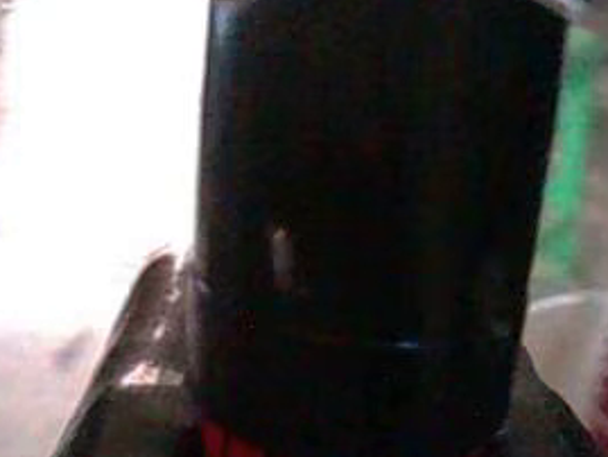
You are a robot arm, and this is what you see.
(1) What's the range from the camera to point (184, 376) in m?
Solution: 0.069 m
(2) How far is point (172, 410) from point (215, 424) in m?
Solution: 0.006 m
(3) What's the camera's distance to point (509, 308) in m?
Solution: 0.062 m
